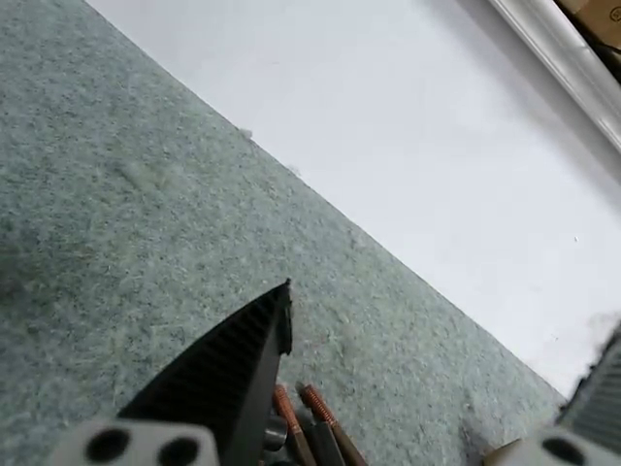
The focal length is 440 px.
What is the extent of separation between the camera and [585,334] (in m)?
0.56

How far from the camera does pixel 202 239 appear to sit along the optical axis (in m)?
0.30

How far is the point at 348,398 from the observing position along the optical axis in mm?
304

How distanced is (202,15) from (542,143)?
0.34 metres

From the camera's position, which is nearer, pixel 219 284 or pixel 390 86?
pixel 219 284

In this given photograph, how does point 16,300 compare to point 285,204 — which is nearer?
point 16,300

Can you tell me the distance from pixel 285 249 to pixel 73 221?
168 mm

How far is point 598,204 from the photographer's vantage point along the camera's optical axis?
0.46 metres

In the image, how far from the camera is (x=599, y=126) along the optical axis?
1.388 ft

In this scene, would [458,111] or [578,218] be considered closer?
[458,111]

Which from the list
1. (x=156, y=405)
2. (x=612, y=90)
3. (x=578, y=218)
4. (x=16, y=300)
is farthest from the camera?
(x=578, y=218)

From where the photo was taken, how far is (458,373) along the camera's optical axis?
0.44 m

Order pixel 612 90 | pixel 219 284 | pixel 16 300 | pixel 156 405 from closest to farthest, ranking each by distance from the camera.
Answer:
pixel 156 405
pixel 16 300
pixel 219 284
pixel 612 90

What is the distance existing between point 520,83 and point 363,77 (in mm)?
145

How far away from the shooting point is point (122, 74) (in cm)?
36.4

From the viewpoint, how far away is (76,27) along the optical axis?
35.9 centimetres

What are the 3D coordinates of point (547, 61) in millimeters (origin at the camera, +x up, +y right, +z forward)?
(153, 210, 392)

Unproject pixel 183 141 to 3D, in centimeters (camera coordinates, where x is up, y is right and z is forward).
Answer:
(7.7, -10.7, 36.5)

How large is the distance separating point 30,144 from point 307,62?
24.6cm

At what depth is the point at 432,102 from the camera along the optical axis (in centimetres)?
41.9

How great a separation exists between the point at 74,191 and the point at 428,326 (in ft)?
1.15

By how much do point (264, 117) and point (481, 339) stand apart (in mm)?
367

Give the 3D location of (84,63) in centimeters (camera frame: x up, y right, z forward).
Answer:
(13.0, -17.5, 33.8)
